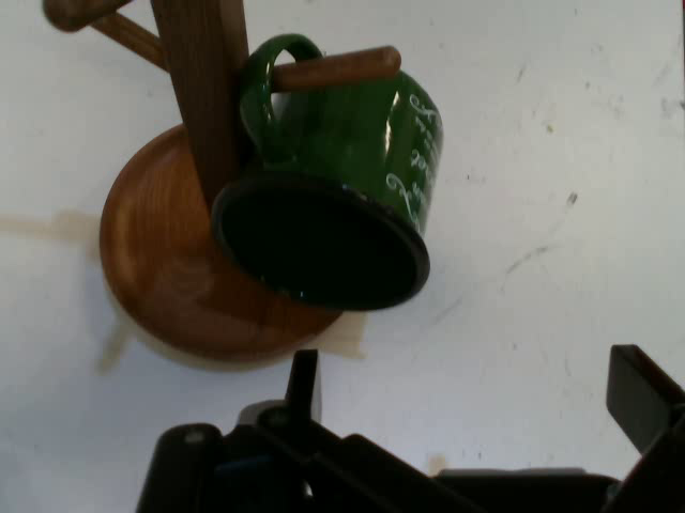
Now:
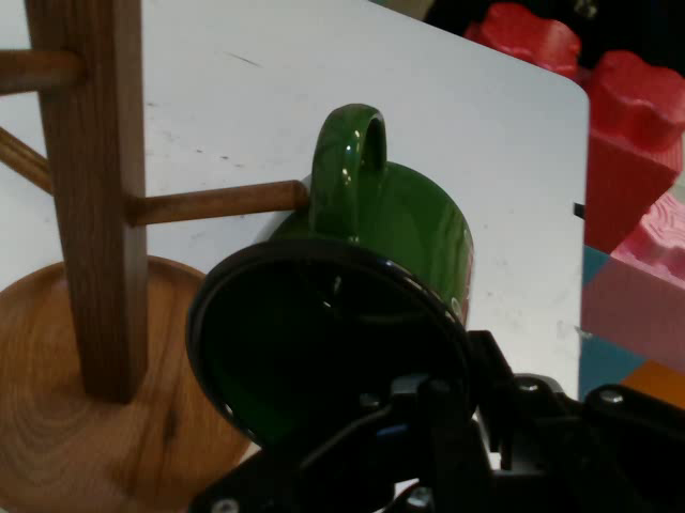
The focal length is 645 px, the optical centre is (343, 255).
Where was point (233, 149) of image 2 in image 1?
out of view
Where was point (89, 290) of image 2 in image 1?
[216, 150]
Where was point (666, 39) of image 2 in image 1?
out of view
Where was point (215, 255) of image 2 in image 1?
hidden
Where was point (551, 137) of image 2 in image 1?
out of view
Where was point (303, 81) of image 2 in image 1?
out of view
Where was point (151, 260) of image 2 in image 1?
hidden
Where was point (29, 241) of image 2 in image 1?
[140, 112]
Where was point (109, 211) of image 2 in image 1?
[224, 74]
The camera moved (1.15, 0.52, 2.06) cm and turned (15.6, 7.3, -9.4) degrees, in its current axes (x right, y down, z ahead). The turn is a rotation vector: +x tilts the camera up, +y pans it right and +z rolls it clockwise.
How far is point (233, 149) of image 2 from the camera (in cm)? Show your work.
In image 1: out of view, so can't triangulate
Estimated depth ≈ 46.8 cm
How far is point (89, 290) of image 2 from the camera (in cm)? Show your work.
In image 1: (216, 150)
Lens distortion: small
Corrected for the turn = (216, 150) rotated by (-15.6, -7.3, 9.4) degrees = (135, 299)
Disparity in x = 135 − 89 = 46 px
Pixels from centre = 135 − 343 = -208 px
Depth = (focal length × move right − pixels from centre × move ahead) ÷ disparity = (645 × 1.15 − (-208) × 2.06) ÷ 46 = (741.75 − (-428.48)) ÷ 46 = 1170.23 ÷ 46 = 25.4 cm
